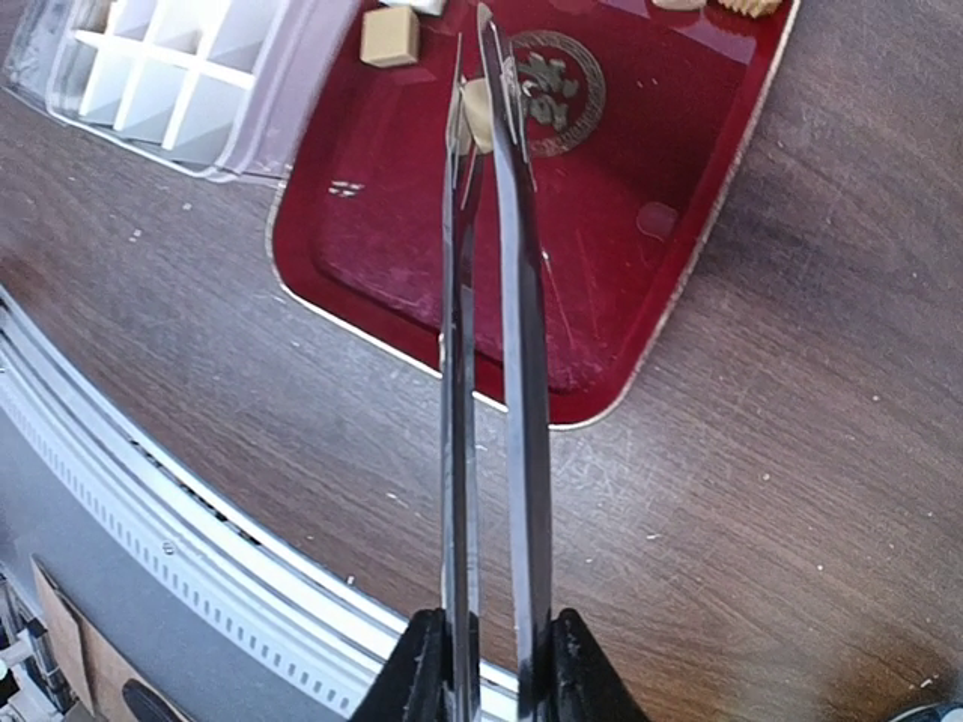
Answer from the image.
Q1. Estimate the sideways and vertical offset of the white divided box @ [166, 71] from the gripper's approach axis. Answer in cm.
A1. Shift 15.9 centimetres to the left and 13.9 centimetres up.

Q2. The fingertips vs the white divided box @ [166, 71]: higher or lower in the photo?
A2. The fingertips are lower in the photo.

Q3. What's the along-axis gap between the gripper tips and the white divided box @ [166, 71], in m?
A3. Looks like 0.164 metres.

